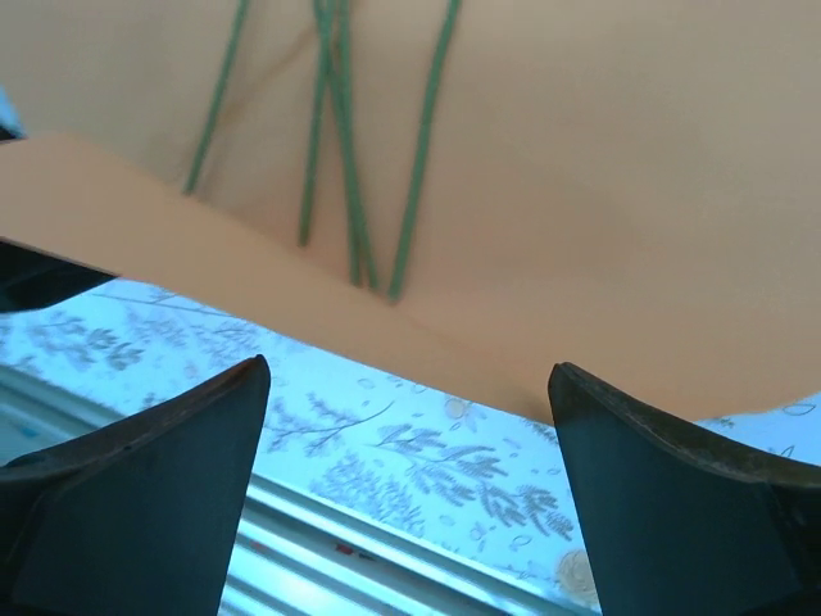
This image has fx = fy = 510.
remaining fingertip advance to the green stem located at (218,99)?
Approx. 19.8 centimetres.
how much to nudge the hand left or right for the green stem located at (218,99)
Around 11.3 centimetres left.
